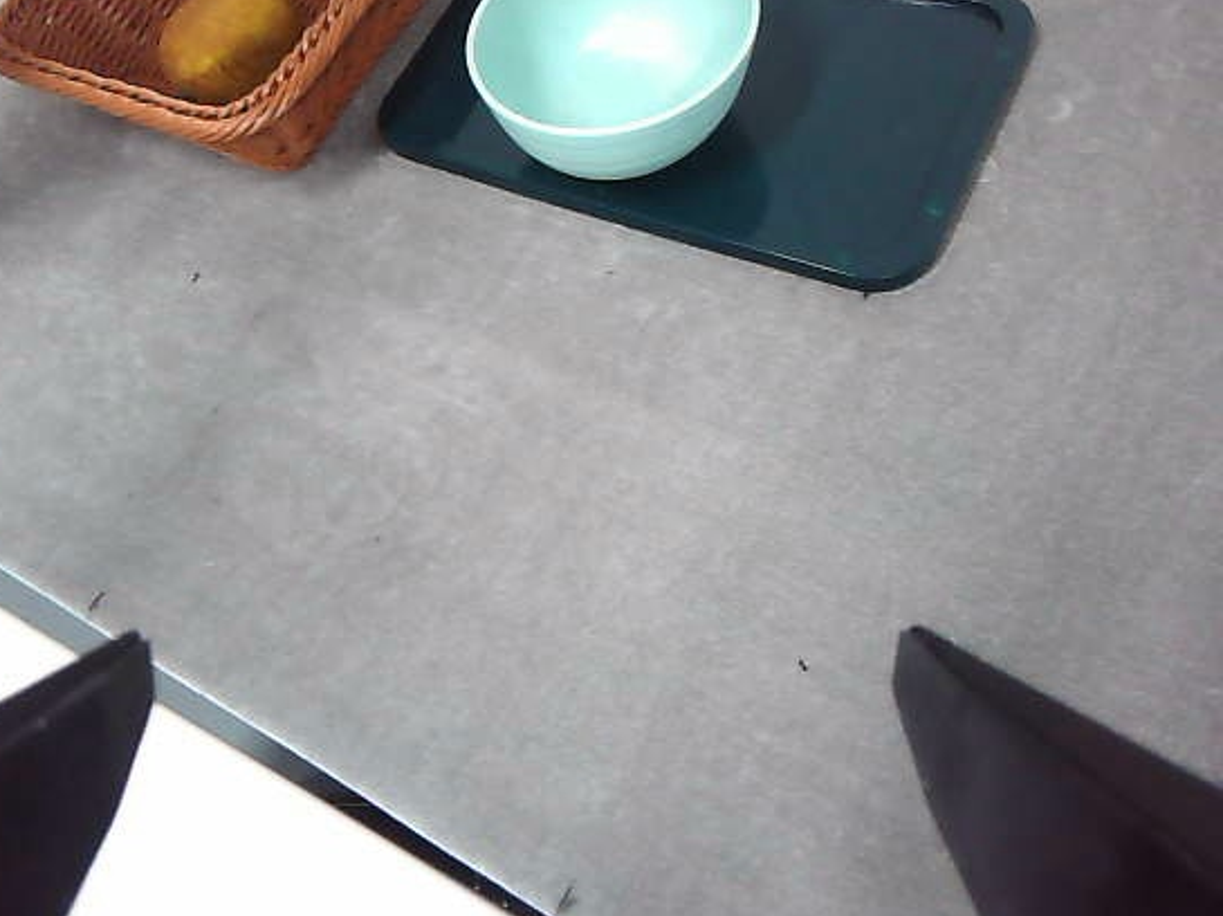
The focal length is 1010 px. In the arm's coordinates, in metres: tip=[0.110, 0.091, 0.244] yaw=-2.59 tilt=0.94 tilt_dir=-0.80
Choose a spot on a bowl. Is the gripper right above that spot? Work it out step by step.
Bowl: pixel (611, 41)
Going straight down, the gripper lands at: (721, 886)
Offset right in the image ≈ -0.015 m
Offset up in the image ≈ 0.351 m
Image right, in the arm's axes = (cos(yaw), sin(yaw)) = (cos(-2.59), sin(-2.59)) = (-0.852, -0.524)
Image up, in the arm's axes = (-sin(yaw), cos(yaw)) = (0.524, -0.852)
Move = offset right * image right + offset up * image up = -0.015 * (-0.852, -0.524) + 0.351 * (0.524, -0.852) = (0.197, -0.291) m
New position = tip + move = (0.110, 0.091) + (0.197, -0.291) = (0.307, -0.200) m
Distance to move = sqrt(0.197^2 + (-0.291)^2) = 0.351 m
Lined up (within 0.02 m)? 0.351 >= 0.02, so no
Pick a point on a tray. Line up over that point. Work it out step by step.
Tray: pixel (842, 162)
Going straight down, the gripper lands at: (721, 886)
Offset right in the image ≈ 0.076 m
Offset up in the image ≈ 0.275 m
Image right, in the arm's axes = (cos(yaw), sin(yaw)) = (cos(-2.59), sin(-2.59)) = (-0.852, -0.524)
Image up, in the arm's axes = (-sin(yaw), cos(yaw)) = (0.524, -0.852)
Move = offset right * image right + offset up * image up = 0.076 * (-0.852, -0.524) + 0.275 * (0.524, -0.852) = (0.079, -0.274) m
New position = tip + move = (0.110, 0.091) + (0.079, -0.274) = (0.189, -0.183) m
Distance to move = sqrt(0.079^2 + (-0.274)^2) = 0.285 m
Lined up already (within 0.02 m)? 0.285 >= 0.02, so no
